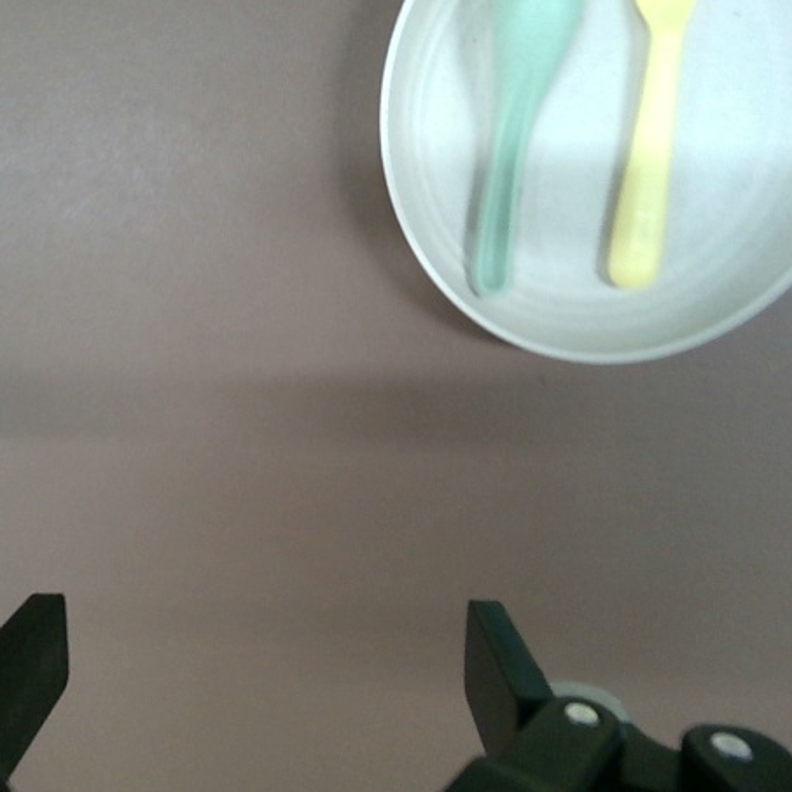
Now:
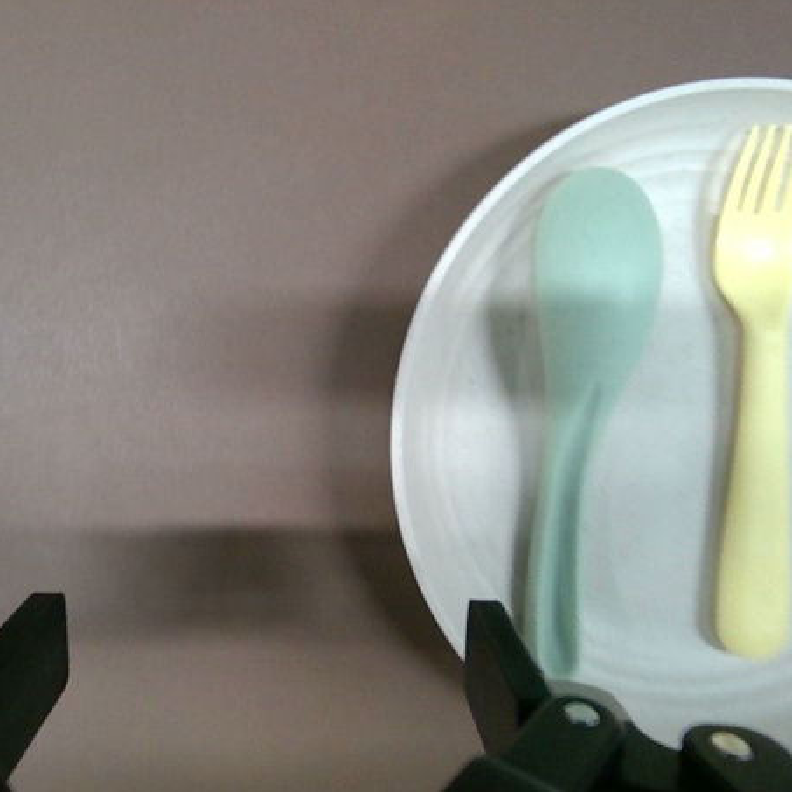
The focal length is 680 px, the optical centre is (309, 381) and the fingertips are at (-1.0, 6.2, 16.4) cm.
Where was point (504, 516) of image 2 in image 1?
[462, 183]
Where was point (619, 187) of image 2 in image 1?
out of view
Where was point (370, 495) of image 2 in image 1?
[368, 174]
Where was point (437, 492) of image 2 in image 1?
[415, 164]
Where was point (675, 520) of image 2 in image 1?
[586, 189]
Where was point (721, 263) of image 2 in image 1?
out of view
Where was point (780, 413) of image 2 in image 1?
[670, 106]
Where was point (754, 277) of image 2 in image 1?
out of view
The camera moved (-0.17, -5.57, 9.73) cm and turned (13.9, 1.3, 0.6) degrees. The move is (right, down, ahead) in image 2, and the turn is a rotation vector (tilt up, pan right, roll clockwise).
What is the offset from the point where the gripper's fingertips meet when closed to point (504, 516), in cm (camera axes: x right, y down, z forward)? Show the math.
Match in image 1: (462, 183)
Lens distortion: small
Without the rotation = (462, 183) rotated by (-13.9, -1.3, -0.6) degrees = (439, 352)
Shift in y = 352 - 516 = -164 px
Pixels from centre = 352 - 381 = -29 px
Depth = (focal length * move down - pixels from centre * move ahead) / shift = (680 * (-5.57) - (-29) * 9.73) / (-164) = (-3787.6 - (-282.17)) / (-164) = -3505.43 / (-164) = 21.4 cm
Right of the camera = (x - centre x) * depth / focal length = (504 - 309) * 21.4 / 680 = 6.1 cm
Down from the camera = (y - centre y) * depth / focal length = (516 - 381) * 21.4 / 680 = 4.2 cm
Offset = (right, down, depth) - fingertips = (6.1, 4.2, 21.4) - (-1.0, 6.2, 16.4) = (7.1, -2.0, 5.0) cm
Would the fingertips close on that exact spot? no
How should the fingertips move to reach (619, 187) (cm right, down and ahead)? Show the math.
Match in image 1: out of view, so can't triangulate
Depth by eye ~ 18.9 cm
Right of the camera = (x - centre x) * depth / focal length = (619 - 309) * 18.9 / 680 = 8.6 cm
Down from the camera = (y - centre y) * depth / focal length = (187 - 381) * 18.9 / 680 = -5.4 cm
Offset = (right, down, depth) - fingertips = (8.6, -5.4, 18.9) - (-1.0, 6.2, 16.4) = (9.6, -11.6, 2.5) cm
Would the fingertips close on that exact spot? no
